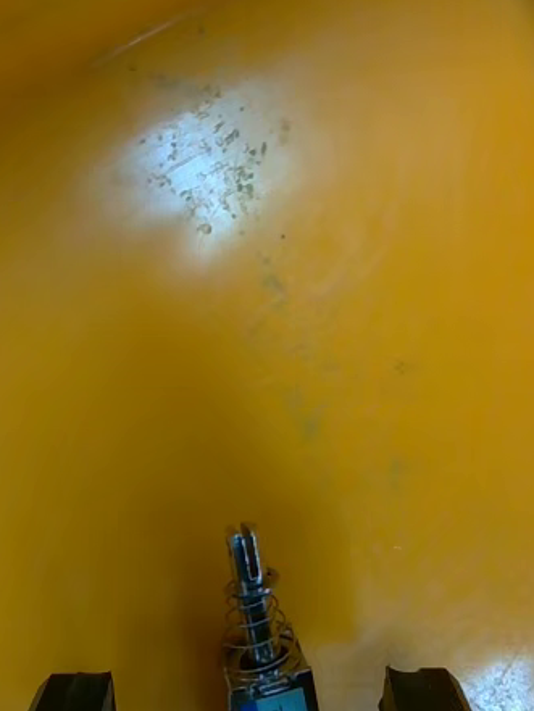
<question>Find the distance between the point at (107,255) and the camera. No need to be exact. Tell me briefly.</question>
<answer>Its depth is about 104mm.</answer>
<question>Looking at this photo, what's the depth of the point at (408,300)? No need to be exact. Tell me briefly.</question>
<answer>About 112mm from the camera.</answer>
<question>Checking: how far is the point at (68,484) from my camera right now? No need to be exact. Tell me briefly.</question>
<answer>The point at (68,484) sits about 106mm away.</answer>
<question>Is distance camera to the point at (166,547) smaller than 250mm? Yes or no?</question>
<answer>Yes</answer>
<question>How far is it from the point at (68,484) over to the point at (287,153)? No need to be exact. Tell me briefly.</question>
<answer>They're about 66mm apart.</answer>
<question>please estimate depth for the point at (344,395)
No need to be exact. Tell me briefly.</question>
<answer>Maybe 112mm.</answer>
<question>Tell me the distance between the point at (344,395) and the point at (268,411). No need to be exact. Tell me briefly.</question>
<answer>Roughly 14mm in a straight line.</answer>
